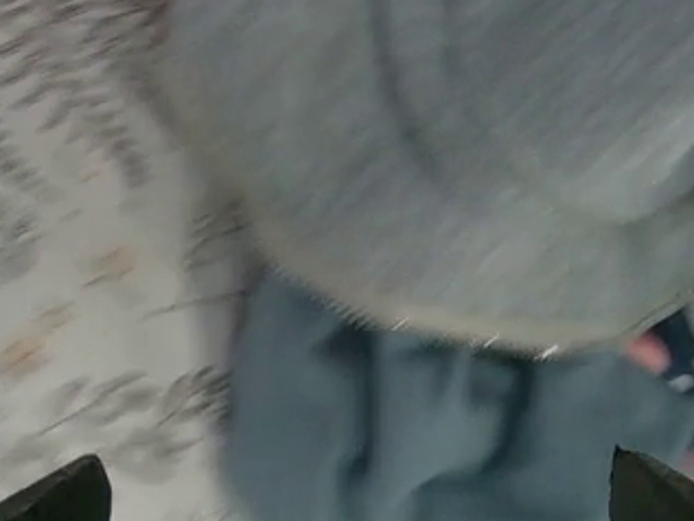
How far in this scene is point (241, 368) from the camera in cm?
29.6

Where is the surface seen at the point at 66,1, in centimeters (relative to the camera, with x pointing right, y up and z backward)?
(-8.3, 7.6, -26.6)

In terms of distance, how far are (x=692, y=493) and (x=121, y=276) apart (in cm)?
20.0

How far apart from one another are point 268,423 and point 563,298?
0.379 ft

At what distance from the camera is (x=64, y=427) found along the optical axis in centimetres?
25.7

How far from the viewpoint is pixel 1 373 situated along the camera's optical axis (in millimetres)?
246

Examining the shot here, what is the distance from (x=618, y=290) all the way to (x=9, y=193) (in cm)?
17.5

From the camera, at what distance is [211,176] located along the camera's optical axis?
0.962ft

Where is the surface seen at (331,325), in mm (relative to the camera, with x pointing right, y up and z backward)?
(-5, -22, -283)

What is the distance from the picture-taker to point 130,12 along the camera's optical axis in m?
0.279

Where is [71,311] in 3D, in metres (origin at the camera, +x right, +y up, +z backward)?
(-0.083, -0.016, -0.260)

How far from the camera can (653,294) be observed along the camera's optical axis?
24.6 centimetres

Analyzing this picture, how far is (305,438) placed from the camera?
295 mm

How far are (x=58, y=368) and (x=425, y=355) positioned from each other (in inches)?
4.40

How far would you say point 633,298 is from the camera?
24.3 centimetres

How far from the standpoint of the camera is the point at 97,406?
0.264 meters
